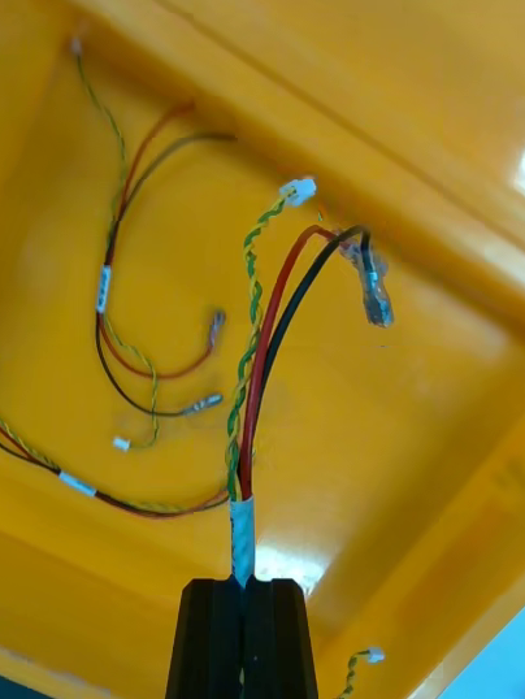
The spot at (165, 298) lies at roughly 262 millimetres from the camera.
The spot at (37, 343) and the spot at (20, 521) sit about 115 millimetres from each other.
A straight line from the spot at (513, 264) to the spot at (500, 166) would be 77 millimetres long.
Comparing the spot at (500, 166) and the spot at (20, 521), the smaller distance from the camera belongs to the spot at (500, 166).
The z-distance from the camera to the spot at (516, 250) is 198 millimetres.
